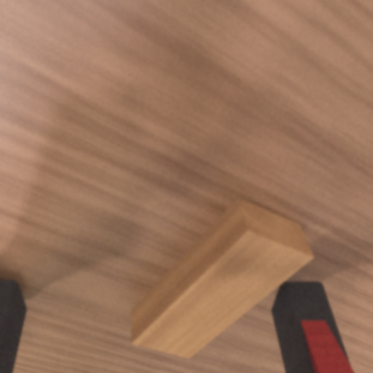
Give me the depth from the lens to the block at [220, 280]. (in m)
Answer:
about 0.112 meters
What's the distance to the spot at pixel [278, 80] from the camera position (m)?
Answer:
about 0.089 meters
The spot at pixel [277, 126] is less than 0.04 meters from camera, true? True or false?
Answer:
false
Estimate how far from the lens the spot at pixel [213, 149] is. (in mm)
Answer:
about 99 millimeters
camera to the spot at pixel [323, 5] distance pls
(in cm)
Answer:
about 8.1 centimeters
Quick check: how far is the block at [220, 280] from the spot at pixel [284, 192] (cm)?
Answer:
about 2.7 centimeters
